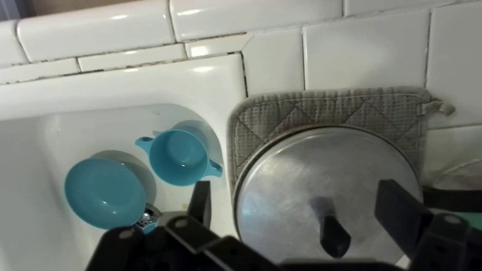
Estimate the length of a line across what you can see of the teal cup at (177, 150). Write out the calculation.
Actual size ≈ 9.6 cm
Edges: (171, 129), (187, 185)
Apparent size = √((187 - 171)² + (185 - 129)²) = 58 px
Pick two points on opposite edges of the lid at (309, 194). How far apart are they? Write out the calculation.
Actual size ≈ 15.1 cm
Edges: (235, 194), (421, 194)
Apparent size = 421 - 235 = 186 px
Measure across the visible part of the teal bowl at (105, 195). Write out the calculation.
Actual size ≈ 13.7 cm
Edges: (67, 199), (142, 185)
Apparent size = √((142 - 67)² + (199 - 185)²) = 76 px
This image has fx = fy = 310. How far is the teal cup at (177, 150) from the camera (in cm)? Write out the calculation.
Distance from the camera = focal length · actual size / apparent size = 310 · 9.6 / 58 = 51.3 cm
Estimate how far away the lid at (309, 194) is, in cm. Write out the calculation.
Distance from the camera = focal length · actual size / apparent size = 310 · 15.1 / 186 = 25.2 cm
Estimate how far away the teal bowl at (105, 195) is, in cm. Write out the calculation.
Distance from the camera = focal length · actual size / apparent size = 310 · 13.7 / 76 = 55.9 cm
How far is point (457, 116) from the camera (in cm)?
29.8
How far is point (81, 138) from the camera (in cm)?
54.9
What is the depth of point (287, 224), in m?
0.27
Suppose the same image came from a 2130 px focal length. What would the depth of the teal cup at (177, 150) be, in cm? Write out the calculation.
Distance from the camera = focal length · actual size / apparent size = 2130 · 9.6 / 58 = 352.6 cm
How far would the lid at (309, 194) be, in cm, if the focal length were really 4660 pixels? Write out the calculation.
Distance from the camera = focal length · actual size / apparent size = 4660 · 15.1 / 186 = 378.3 cm
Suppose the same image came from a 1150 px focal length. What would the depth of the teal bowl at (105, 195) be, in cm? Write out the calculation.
Distance from the camera = focal length · actual size / apparent size = 1150 · 13.7 / 76 = 207.3 cm
